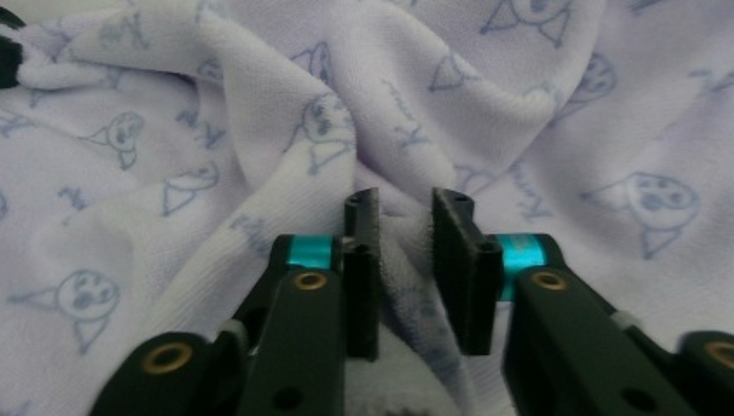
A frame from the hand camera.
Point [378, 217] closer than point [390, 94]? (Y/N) Y
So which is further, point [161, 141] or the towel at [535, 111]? Point [161, 141]
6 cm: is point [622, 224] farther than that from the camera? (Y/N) Y
